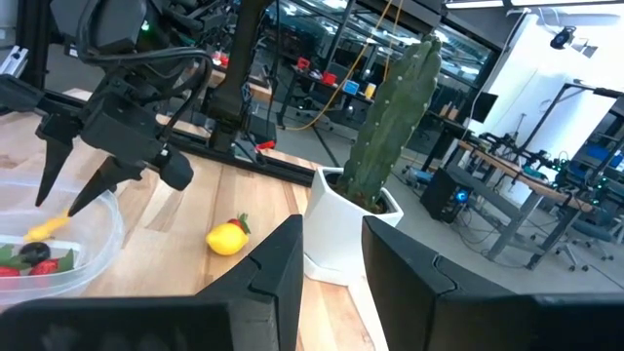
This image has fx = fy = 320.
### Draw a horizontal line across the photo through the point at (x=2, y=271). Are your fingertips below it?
no

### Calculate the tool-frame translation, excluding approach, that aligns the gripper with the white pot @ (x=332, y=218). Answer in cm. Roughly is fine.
2 right, 16 down

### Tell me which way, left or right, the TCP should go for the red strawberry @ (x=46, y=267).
left

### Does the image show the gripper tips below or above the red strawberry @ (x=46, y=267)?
above

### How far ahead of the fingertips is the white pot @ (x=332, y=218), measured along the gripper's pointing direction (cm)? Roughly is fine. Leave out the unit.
30

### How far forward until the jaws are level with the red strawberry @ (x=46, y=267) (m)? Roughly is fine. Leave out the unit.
0.15

